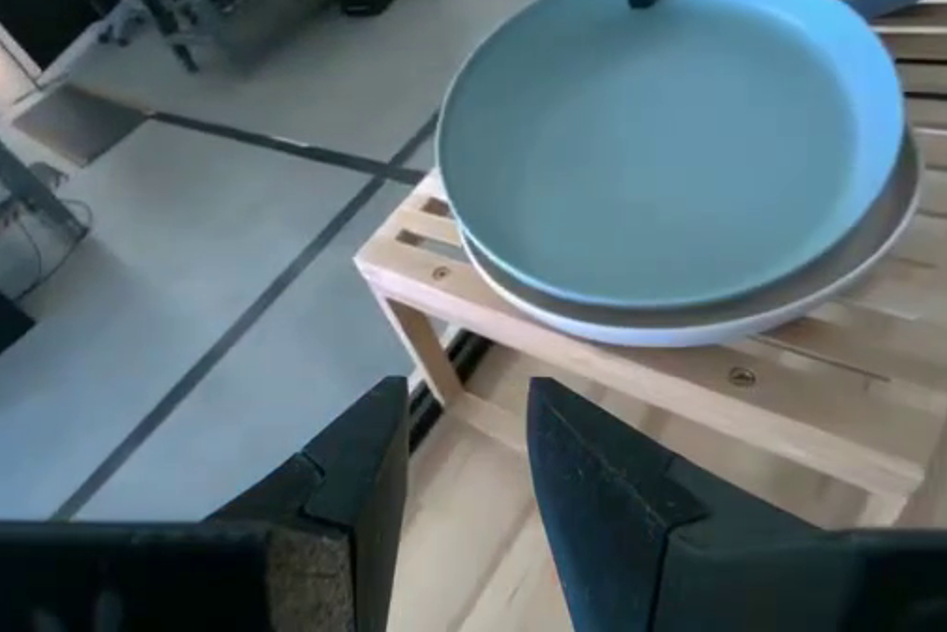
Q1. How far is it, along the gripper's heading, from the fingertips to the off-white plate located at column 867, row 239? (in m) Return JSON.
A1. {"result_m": 0.112}

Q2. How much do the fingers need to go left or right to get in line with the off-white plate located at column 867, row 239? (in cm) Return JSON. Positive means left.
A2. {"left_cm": -14.8}

